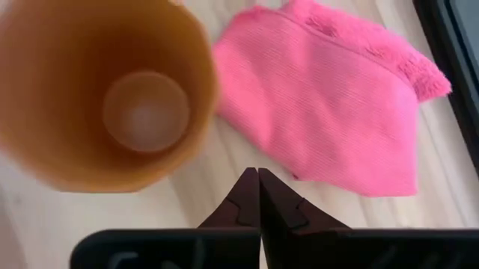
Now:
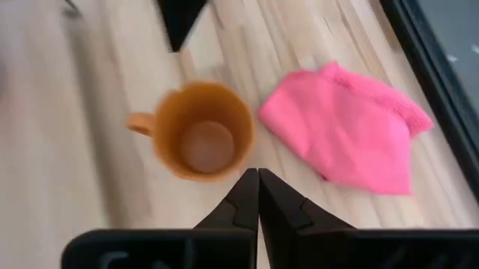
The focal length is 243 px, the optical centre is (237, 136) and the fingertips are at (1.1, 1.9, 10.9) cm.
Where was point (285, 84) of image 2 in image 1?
[233, 30]
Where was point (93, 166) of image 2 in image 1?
out of view
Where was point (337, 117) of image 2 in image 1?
[315, 83]
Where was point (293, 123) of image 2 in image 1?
[248, 96]
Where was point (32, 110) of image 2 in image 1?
out of view
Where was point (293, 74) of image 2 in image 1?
[244, 14]
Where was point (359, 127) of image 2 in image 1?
[348, 97]
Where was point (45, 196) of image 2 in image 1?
out of view
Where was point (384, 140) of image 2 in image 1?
[383, 117]
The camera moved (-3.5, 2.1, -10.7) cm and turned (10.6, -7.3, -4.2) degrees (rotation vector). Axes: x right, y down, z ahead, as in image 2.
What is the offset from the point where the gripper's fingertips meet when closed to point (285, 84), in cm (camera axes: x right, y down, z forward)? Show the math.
In image 1: (233, 30)
Lens distortion: small
Without the rotation = (233, 30) rotated by (-10.6, 7.3, 4.2) degrees = (269, 81)
Shift in x = 269 - 285 = -16 px
Pixels from centre = 269 - 237 = 32 px
Depth = (focal length · move right - pixels from centre · move ahead) / shift = (243 · (-3.5) - 32 · (-10.7)) / (-16) = (-850.5 - (-342.4)) / (-16) = -508.1 / (-16) = 31.8 cm
Right of the camera = (x - centre x) · depth / focal length = (285 - 237) · 31.8 / 243 = 6.3 cm
Down from the camera = (y - centre y) · depth / focal length = (84 - 136) · 31.8 / 243 = -6.8 cm
Offset = (right, down, depth) - fingertips = (6.3, -6.8, 31.8) - (1.1, 1.9, 10.9) = (5.2, -8.7, 20.9) cm
If I closed now, would that point be between the fingertips? no
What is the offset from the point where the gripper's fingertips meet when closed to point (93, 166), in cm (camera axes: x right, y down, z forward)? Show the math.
In image 1: out of view, so can't triangulate
Estimated depth ≈ 24.4 cm
Right of the camera = (x - centre x) · depth / focal length = (93 - 237) · 24.4 / 243 = -14.5 cm
Down from the camera = (y - centre y) · depth / focal length = (166 - 136) · 24.4 / 243 = 3.0 cm
Offset = (right, down, depth) - fingertips = (-14.5, 3.0, 24.4) - (1.1, 1.9, 10.9) = (-15.6, 1.1, 13.5) cm
If I closed now, would that point be between the fingertips? no
